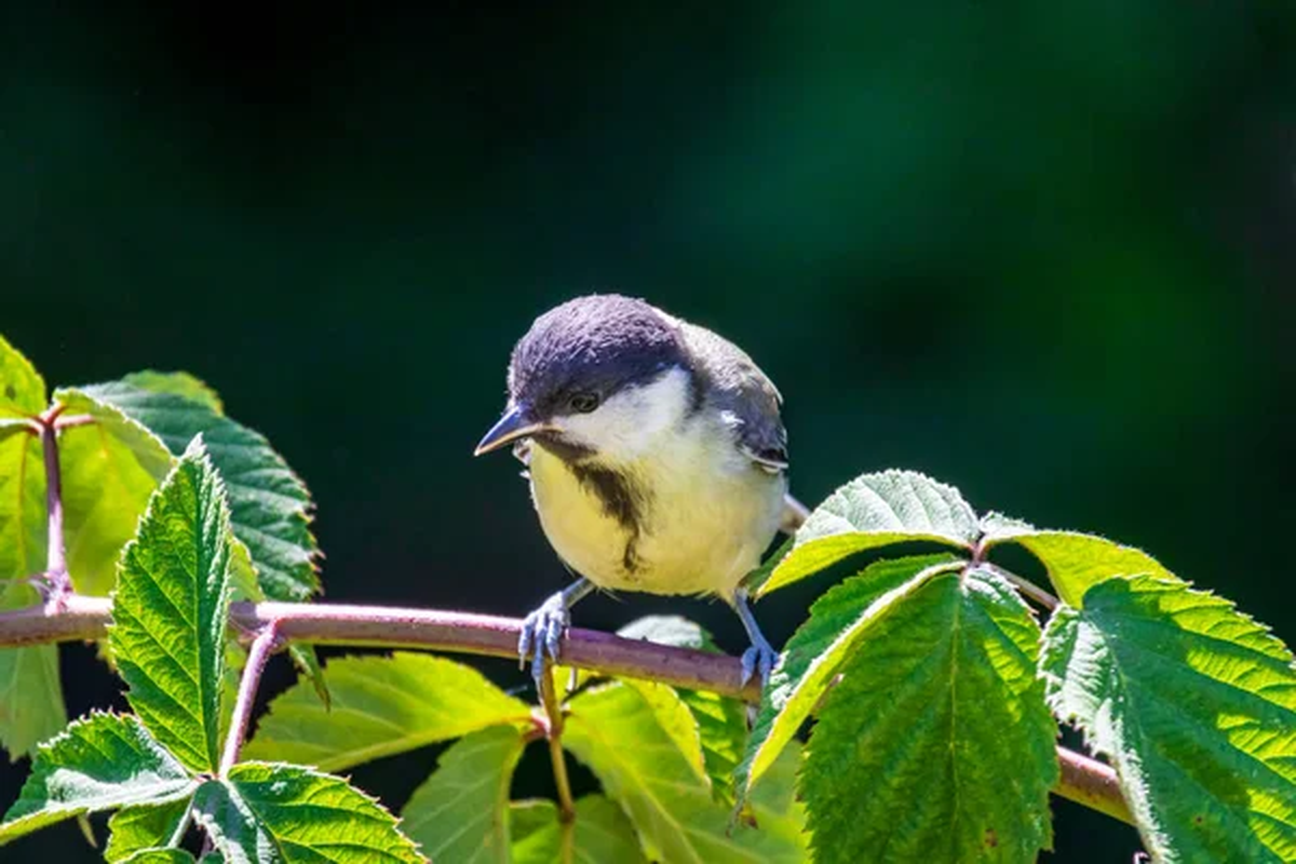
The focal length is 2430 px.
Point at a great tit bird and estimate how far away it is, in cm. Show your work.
Pixel: (644, 459)
Endpoints: (579, 299), (744, 679)
Size in the image = sqrt((744 - 579)^2 + (679 - 299)^2) = 414 px
Physical size: about 8.5 cm
Distance from the camera = focal length * physical size / size in the image = 2430 * 8.5 / 414 = 49.9 cm
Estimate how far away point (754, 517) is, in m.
0.516
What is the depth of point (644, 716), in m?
0.401
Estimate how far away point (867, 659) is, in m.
0.323
